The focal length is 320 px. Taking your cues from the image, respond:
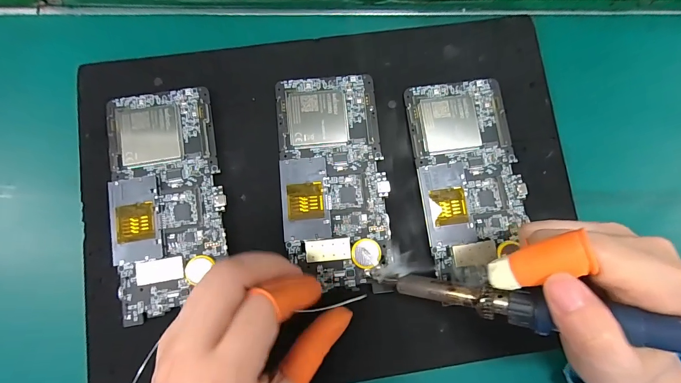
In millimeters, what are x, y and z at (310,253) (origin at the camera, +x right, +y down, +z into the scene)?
(-20, 42, 215)

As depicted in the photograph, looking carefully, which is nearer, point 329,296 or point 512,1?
point 329,296

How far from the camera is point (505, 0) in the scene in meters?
0.257

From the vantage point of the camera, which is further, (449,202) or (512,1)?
(512,1)

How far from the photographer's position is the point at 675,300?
135 mm

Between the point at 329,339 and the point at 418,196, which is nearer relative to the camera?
the point at 329,339

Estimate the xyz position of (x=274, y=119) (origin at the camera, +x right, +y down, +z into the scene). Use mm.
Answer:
(-47, -52, 232)

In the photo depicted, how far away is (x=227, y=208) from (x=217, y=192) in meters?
0.013

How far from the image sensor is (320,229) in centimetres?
21.8

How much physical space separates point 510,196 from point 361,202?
4.21 inches

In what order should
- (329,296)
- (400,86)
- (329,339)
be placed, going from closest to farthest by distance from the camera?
(329,339), (329,296), (400,86)

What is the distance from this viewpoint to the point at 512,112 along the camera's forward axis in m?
0.244

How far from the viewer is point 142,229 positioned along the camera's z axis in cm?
21.5

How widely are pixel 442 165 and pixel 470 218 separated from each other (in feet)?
0.137

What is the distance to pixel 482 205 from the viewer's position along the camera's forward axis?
0.229 metres

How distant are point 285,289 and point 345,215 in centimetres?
7.7

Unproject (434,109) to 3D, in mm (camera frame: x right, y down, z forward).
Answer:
(69, -60, 235)

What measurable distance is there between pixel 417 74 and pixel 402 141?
5.4cm

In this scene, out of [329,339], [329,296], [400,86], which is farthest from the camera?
[400,86]

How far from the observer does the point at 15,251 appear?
91.0cm

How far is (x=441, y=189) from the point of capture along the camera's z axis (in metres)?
0.225

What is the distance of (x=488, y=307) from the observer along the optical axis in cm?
16.6

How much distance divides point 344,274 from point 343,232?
29 mm
